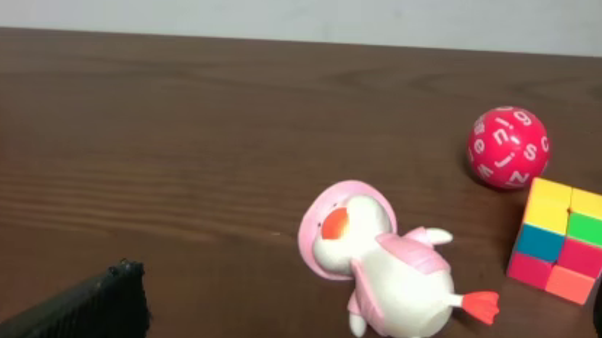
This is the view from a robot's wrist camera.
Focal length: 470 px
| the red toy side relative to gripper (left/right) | right |
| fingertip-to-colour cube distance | 22 cm |
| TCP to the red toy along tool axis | 23 cm |
